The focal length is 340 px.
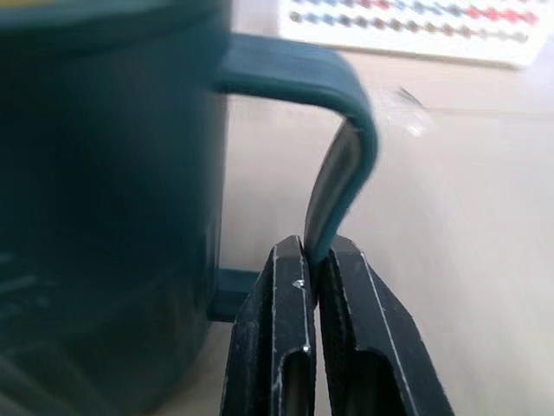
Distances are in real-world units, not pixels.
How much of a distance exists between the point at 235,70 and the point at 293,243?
39 mm

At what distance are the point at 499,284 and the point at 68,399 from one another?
164 millimetres

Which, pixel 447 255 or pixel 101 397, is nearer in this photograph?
pixel 101 397

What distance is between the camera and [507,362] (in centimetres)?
12.5

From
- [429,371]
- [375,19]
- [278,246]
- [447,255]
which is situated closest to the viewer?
[429,371]

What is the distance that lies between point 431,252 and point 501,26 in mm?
247

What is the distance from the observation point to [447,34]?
0.290 metres

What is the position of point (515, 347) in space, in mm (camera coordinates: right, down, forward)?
(93, 54, 130)

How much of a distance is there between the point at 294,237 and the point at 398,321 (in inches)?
1.15

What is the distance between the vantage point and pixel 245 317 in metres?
0.064

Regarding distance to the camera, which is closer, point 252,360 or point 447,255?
point 252,360

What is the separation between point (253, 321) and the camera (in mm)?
63

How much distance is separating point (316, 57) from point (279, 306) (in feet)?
0.157

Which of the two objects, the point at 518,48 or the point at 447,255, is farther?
the point at 518,48

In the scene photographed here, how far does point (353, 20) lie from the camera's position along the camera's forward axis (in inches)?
11.38

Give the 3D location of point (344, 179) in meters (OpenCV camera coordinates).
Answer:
(0.014, -0.006, 0.068)

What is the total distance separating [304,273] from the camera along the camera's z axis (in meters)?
0.071

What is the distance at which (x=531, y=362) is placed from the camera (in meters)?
0.126

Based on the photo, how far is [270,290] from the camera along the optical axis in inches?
2.69

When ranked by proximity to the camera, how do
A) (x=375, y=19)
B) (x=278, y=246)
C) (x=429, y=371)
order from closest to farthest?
(x=429, y=371) → (x=278, y=246) → (x=375, y=19)

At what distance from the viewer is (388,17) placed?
11.25 inches

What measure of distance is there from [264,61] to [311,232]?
0.038 meters

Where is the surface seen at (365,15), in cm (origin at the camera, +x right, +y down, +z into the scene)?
(7.9, -16.3, 28.6)
